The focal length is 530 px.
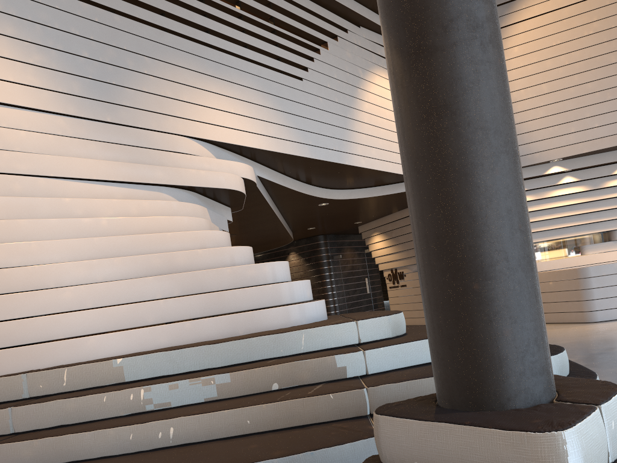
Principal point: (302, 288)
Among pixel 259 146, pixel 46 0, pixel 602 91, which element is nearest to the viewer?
pixel 46 0

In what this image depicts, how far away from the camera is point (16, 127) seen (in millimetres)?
4038

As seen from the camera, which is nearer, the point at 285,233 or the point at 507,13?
the point at 507,13

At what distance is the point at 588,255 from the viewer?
31.2ft

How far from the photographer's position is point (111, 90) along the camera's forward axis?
185 inches

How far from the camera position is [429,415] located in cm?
166

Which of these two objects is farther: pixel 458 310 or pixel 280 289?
pixel 280 289

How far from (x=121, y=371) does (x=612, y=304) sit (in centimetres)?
788

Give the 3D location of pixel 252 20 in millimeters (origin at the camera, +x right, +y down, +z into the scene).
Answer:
(-600, -3250, 6427)

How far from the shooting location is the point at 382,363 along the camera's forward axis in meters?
3.47

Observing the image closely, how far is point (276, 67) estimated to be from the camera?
6604mm

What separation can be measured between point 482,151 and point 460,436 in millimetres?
842

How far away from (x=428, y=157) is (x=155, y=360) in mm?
2436

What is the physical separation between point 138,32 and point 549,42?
6.76 meters

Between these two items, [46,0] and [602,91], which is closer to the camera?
[46,0]

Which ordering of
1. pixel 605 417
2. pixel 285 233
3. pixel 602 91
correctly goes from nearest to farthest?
1. pixel 605 417
2. pixel 602 91
3. pixel 285 233

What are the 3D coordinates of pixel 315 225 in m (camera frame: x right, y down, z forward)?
(0.31, -1.50, 12.63)

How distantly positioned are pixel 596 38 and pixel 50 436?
9.29 m

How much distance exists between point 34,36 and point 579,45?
26.1 ft

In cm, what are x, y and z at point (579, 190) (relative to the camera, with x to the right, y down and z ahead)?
(472, -168, 906)

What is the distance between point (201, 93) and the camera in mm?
5550

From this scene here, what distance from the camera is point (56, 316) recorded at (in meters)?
3.63

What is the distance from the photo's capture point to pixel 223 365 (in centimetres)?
355
